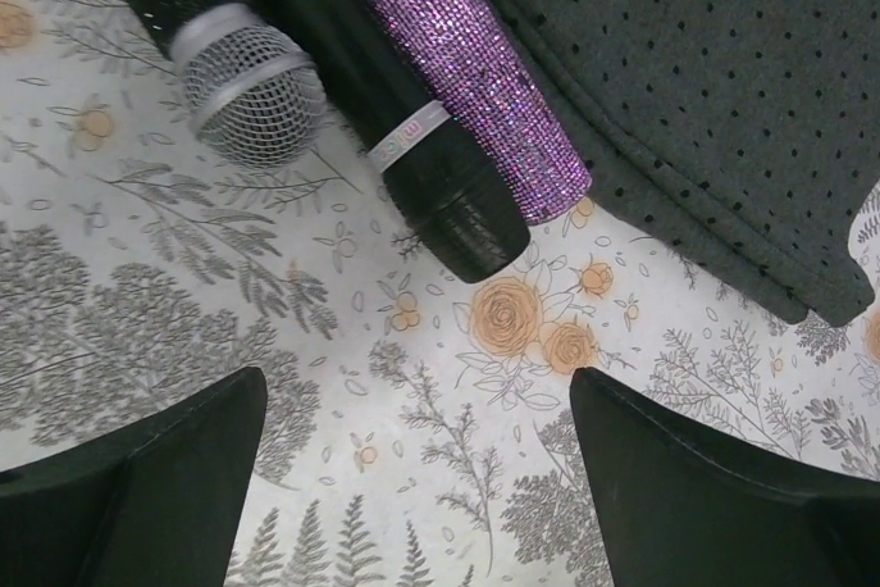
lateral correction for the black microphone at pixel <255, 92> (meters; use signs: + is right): -0.05
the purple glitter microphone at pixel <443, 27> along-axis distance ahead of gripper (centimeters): 14
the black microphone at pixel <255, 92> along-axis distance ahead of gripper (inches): 3
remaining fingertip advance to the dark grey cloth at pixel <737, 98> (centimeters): 20
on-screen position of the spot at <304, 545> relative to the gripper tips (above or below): below
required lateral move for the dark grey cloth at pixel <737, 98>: right
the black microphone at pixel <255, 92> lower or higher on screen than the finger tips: higher
